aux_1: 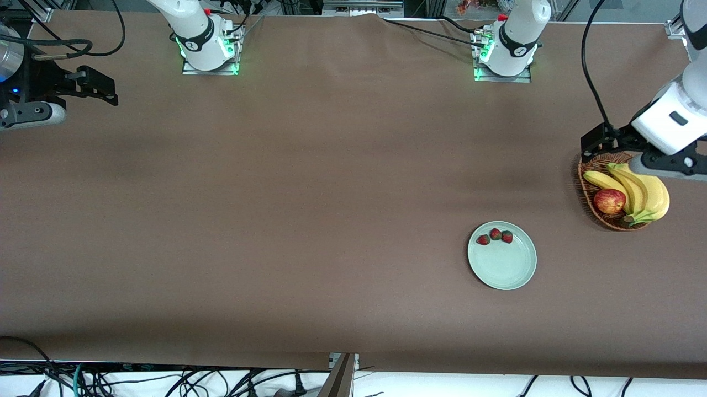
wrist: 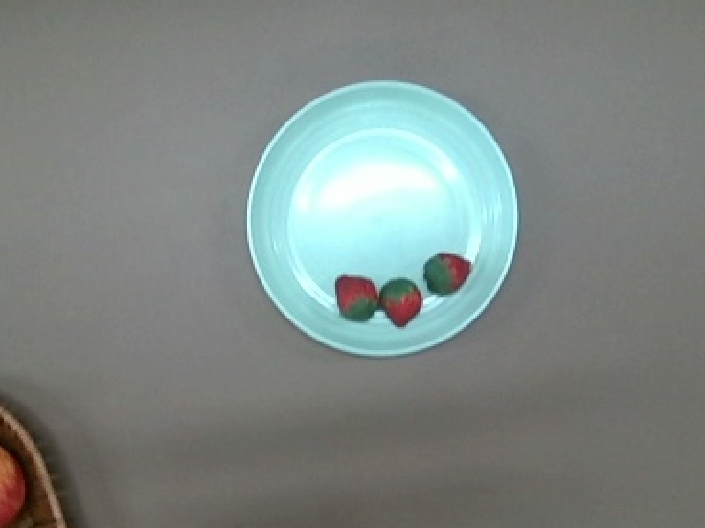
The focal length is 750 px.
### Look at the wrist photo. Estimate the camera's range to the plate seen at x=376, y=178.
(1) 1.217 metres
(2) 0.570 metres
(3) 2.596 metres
(2)

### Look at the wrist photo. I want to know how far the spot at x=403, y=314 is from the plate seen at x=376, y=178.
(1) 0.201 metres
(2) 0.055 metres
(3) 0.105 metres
(3)

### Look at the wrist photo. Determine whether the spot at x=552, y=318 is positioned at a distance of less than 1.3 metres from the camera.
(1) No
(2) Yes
(2)

